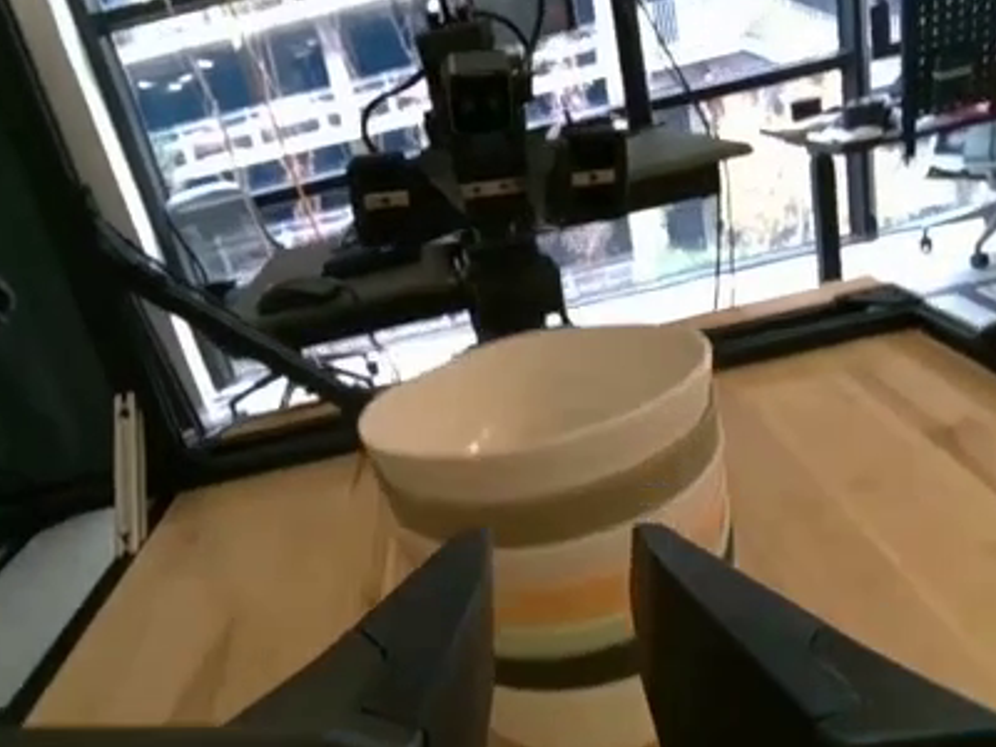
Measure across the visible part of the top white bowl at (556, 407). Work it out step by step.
True span ≈ 13.4 cm
Edges: (368, 449), (711, 376)
Span in the image = sqrt((711 - 368)^2 + (449 - 376)^2) = 351 px
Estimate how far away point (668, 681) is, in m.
0.092
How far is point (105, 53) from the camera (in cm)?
341.6
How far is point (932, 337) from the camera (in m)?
0.738
